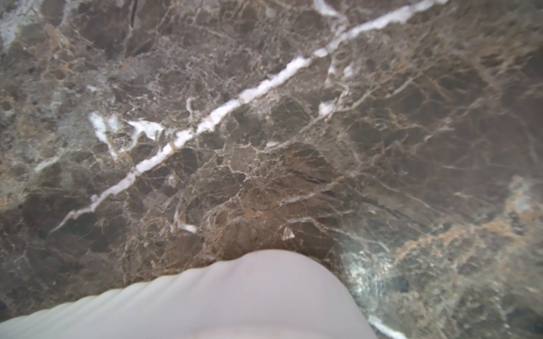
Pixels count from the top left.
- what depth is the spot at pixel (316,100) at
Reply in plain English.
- I'd say 3.8 inches.
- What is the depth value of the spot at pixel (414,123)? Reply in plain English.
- The depth is 3.6 inches.
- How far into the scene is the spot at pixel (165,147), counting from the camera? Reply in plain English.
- I'd estimate 4.1 inches.
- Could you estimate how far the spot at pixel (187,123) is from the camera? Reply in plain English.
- 4.1 inches or so.
